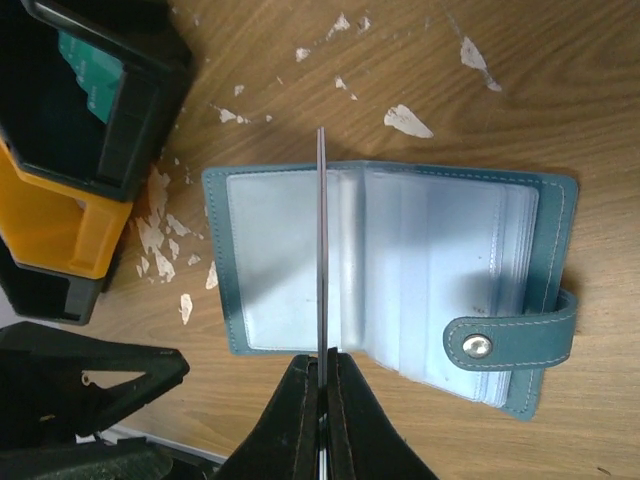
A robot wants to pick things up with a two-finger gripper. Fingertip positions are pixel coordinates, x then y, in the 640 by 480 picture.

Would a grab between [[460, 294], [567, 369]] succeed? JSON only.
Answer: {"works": false, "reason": "slips"}

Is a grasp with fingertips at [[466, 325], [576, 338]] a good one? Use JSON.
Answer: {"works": false, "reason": "finger_hits_object"}

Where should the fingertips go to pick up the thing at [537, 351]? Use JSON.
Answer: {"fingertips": [[507, 379], [514, 276]]}

